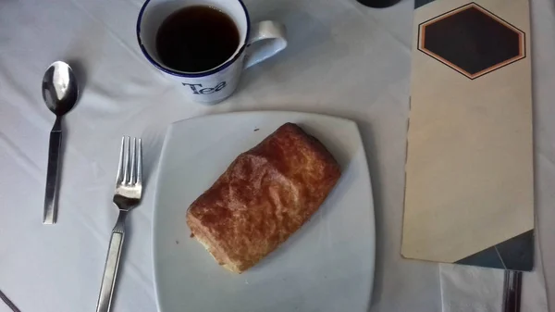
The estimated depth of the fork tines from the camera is 54 cm.
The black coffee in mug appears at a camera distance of 52 cm.
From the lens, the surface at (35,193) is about 54 cm away.
